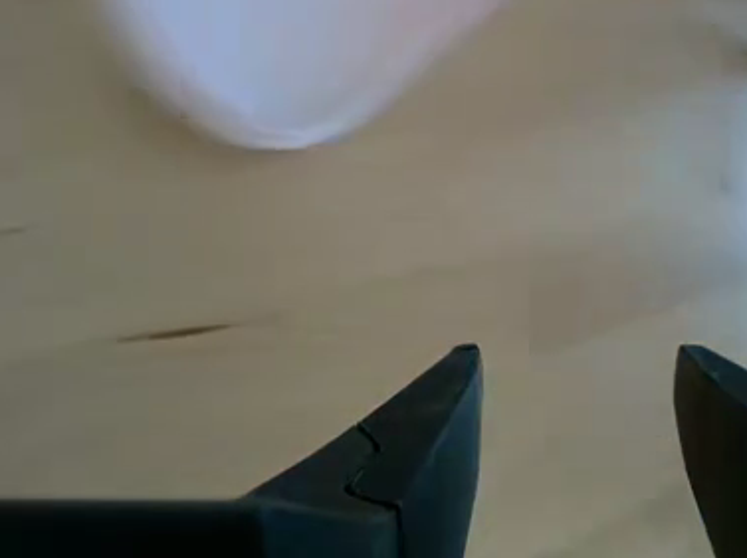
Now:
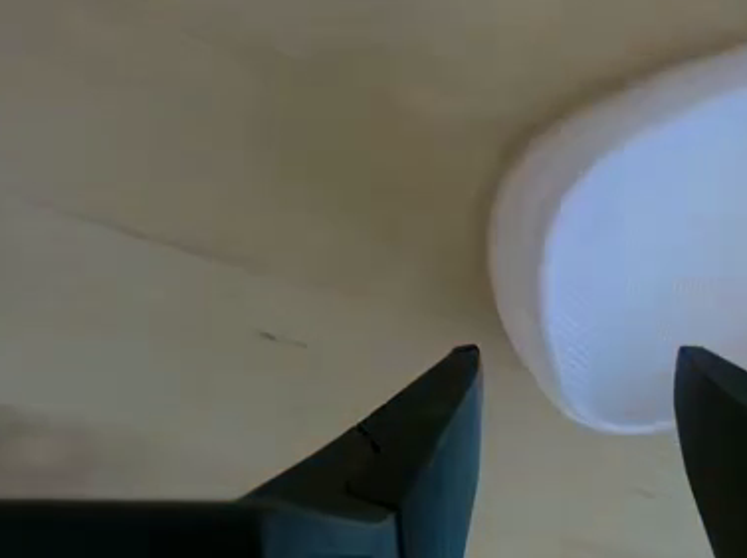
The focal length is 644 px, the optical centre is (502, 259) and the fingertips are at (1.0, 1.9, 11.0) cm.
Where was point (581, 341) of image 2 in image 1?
[229, 75]
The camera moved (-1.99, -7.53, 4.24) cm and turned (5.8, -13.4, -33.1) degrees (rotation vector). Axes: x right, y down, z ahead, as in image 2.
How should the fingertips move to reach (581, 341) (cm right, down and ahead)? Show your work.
Same point in image 1: (229, 75)
Lens distortion: small
With the camera's turn undone = (229, 75) rotated by (-5.8, 13.4, 33.1) degrees = (504, 79)
Shift in y = 79 - 341 = -262 px
Pixels from centre = 79 - 259 = -180 px
Depth = (focal length * move down - pixels from centre * move ahead) / shift = (644 * (-7.53) - (-180) * 4.24) / (-262) = (-4849.32 - (-763.2)) / (-262) = -4086.12 / (-262) = 15.6 cm
Right of the camera = (x - centre x) * depth / focal length = (581 - 502) * 15.6 / 644 = 1.9 cm
Down from the camera = (y - centre y) * depth / focal length = (341 - 259) * 15.6 / 644 = 2.0 cm
Offset = (right, down, depth) - fingertips = (1.9, 2.0, 15.6) - (1.0, 1.9, 11.0) = (0.9, 0.1, 4.6) cm
Between the fingers? no
